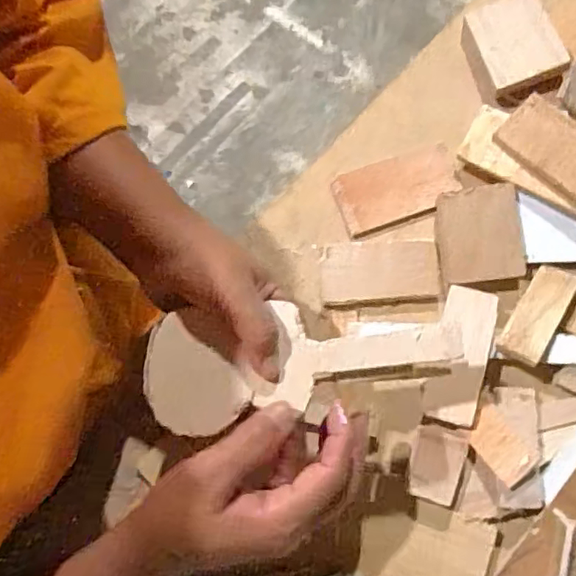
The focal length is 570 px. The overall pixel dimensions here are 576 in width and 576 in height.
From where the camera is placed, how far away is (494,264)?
0.427 m

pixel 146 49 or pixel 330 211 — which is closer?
pixel 330 211

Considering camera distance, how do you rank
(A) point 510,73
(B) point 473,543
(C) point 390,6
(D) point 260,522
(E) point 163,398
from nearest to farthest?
(D) point 260,522 < (E) point 163,398 < (B) point 473,543 < (A) point 510,73 < (C) point 390,6

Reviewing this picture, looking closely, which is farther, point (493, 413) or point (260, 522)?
point (493, 413)

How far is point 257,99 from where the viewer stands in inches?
54.21

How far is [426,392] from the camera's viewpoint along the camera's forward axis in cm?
42.4

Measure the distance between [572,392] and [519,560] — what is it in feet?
0.403

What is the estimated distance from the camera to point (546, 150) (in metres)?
0.427

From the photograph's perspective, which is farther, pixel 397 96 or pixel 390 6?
pixel 390 6

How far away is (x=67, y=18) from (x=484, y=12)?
0.330 metres

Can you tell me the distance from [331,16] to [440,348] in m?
1.297

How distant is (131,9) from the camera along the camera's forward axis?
1445mm

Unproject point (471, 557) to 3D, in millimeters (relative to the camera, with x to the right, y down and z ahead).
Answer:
(126, 183, 395)

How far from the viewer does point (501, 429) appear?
1.301ft

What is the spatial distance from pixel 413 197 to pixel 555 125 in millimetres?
130

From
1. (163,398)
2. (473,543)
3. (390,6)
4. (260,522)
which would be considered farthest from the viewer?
(390,6)

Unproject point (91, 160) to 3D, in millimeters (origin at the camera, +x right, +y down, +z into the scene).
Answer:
(-116, -77, 346)

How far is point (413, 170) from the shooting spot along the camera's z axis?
0.456 metres

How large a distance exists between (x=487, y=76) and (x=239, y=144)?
98.5cm

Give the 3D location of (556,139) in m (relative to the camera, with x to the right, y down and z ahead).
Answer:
(0.216, -0.119, 0.430)

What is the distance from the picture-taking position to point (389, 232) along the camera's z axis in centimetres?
44.3

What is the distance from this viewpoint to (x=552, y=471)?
402 mm

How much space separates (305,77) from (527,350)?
1.158 metres
